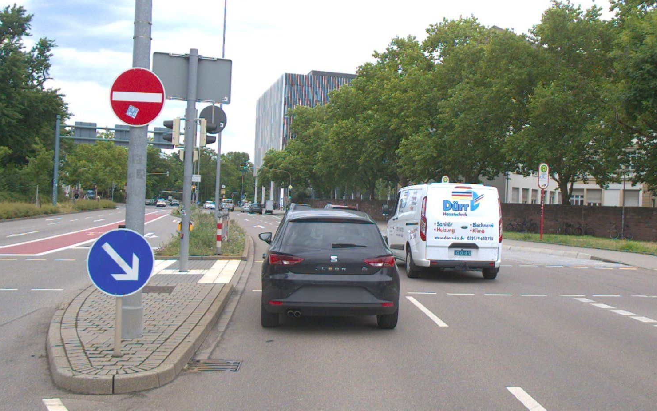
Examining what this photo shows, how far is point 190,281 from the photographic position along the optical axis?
14320 millimetres

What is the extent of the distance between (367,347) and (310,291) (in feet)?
2.88

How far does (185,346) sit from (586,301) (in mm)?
7707

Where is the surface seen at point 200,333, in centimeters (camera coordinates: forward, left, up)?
(819, 145, -138)

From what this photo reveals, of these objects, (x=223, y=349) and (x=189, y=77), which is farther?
(x=189, y=77)

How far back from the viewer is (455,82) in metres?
63.5

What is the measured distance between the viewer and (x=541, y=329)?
31.0 feet

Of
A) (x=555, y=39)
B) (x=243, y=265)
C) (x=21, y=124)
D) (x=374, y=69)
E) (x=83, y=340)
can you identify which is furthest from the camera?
(x=374, y=69)

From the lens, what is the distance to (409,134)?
203ft

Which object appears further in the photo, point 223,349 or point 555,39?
point 555,39

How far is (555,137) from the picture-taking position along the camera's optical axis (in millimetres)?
50633

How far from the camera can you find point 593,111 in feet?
163

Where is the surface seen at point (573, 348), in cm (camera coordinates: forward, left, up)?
(811, -279, -155)

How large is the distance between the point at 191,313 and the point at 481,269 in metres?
6.78

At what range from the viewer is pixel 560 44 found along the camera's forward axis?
5050 centimetres

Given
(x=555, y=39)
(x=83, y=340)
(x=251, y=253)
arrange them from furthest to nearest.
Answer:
(x=555, y=39), (x=251, y=253), (x=83, y=340)

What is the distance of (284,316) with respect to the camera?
26.1 feet

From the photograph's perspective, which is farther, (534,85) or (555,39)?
(534,85)

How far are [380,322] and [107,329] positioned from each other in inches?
124

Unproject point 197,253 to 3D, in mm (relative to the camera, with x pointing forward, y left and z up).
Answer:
(19302, 3503, -1223)

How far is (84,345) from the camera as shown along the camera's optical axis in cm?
656

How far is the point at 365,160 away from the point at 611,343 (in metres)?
59.7

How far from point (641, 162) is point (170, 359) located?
4658 centimetres
